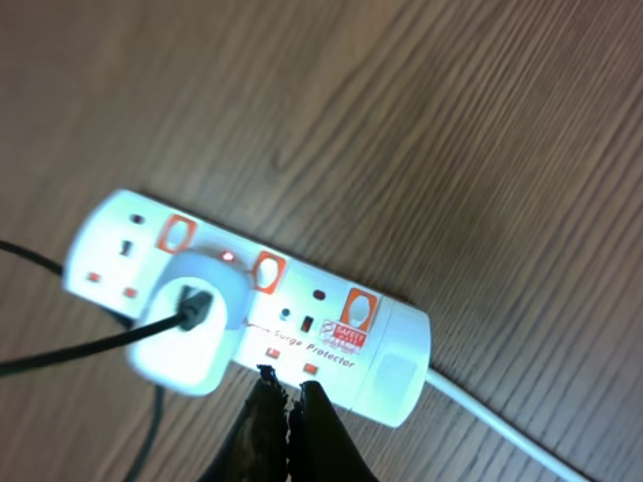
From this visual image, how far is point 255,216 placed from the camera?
26.2 cm

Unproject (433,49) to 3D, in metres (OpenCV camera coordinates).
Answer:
(0.065, -0.112, 0.261)

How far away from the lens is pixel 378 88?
261 mm

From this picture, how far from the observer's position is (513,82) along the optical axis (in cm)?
26.2

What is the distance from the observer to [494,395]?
0.265 metres

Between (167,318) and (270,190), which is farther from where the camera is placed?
(270,190)

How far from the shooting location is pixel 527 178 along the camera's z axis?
26.3 cm

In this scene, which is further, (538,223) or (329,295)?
(538,223)

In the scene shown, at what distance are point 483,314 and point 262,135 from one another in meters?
0.168

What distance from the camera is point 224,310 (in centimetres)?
20.2

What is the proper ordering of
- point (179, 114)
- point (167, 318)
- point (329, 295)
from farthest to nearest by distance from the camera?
1. point (179, 114)
2. point (329, 295)
3. point (167, 318)

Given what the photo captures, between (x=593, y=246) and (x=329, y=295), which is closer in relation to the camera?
(x=329, y=295)

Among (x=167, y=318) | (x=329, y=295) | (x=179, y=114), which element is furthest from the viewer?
(x=179, y=114)

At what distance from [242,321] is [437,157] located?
14.6 centimetres

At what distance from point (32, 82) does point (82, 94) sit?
33 millimetres

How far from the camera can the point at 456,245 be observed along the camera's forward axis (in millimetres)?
264

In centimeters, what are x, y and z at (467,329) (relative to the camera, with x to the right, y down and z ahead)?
(8.6, 5.2, 26.5)

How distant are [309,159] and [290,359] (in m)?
0.115

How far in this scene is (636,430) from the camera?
0.266m

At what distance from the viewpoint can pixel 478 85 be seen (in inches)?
10.30

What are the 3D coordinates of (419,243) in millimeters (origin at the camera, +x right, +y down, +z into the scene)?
(57, 2, 263)

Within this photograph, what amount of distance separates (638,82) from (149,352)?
1.001 ft

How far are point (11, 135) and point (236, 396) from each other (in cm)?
21.1
